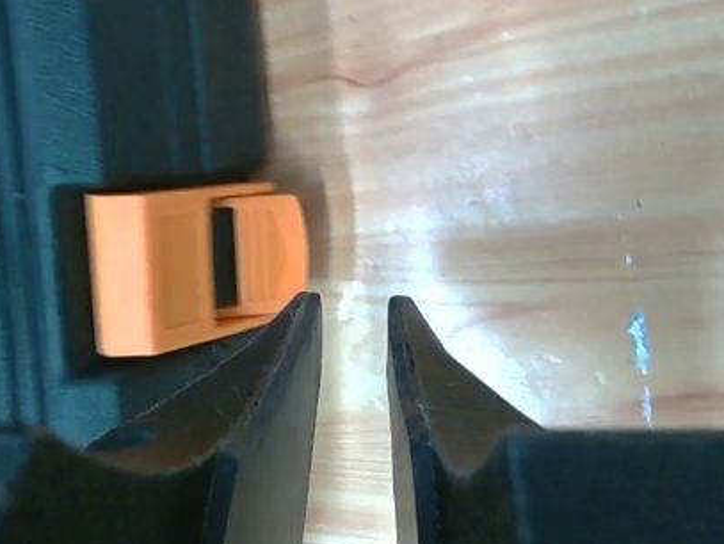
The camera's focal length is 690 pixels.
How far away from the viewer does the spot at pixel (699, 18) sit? ~13.5 cm.
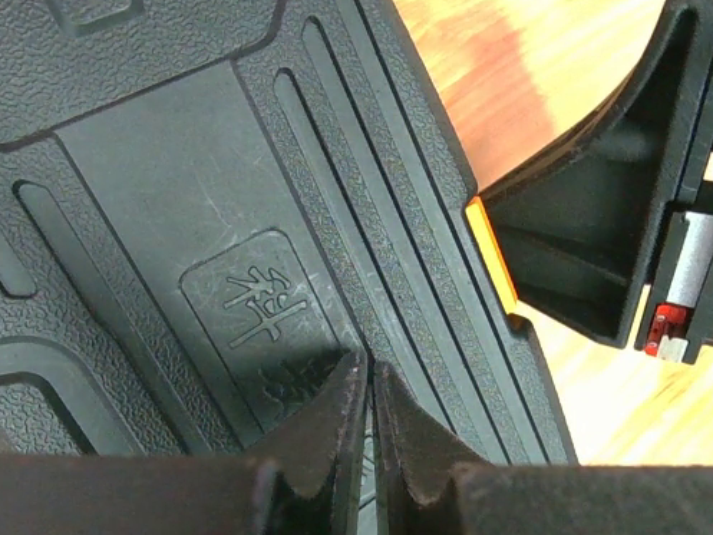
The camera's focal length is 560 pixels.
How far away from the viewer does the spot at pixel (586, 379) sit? ~26.1 cm.
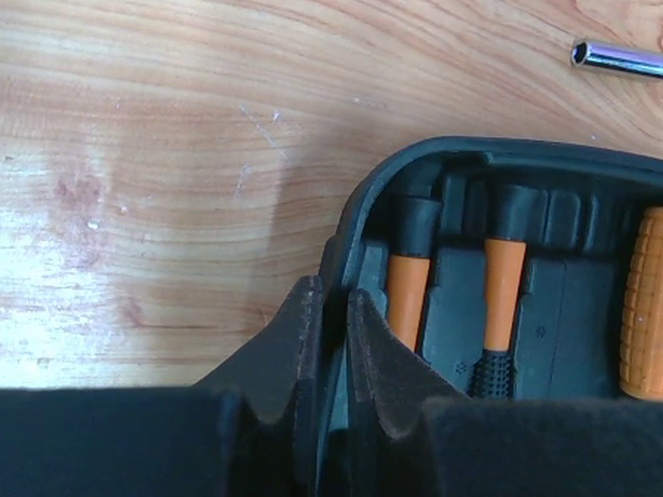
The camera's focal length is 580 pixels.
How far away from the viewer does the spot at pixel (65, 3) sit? ~14.9 cm.
